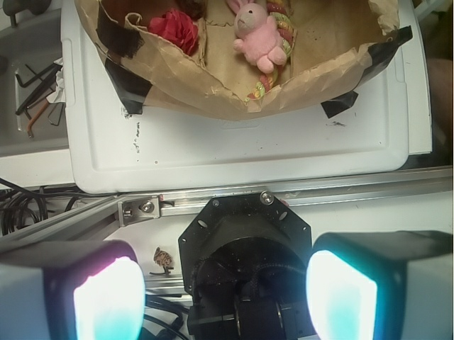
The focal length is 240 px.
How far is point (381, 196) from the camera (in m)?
0.278
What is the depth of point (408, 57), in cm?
27.3
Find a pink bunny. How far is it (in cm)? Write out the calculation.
Position in the image: (259, 42)
Edges: (235, 39), (276, 29)
Size in pixels = √((276 − 235)² + (39 − 29)²) = 42 px
Physical size ≈ 4.6 cm
Depth = focal length × physical size / size in pixels = 240 × 4.6 / 42 = 26.3 cm
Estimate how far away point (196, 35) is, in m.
0.250
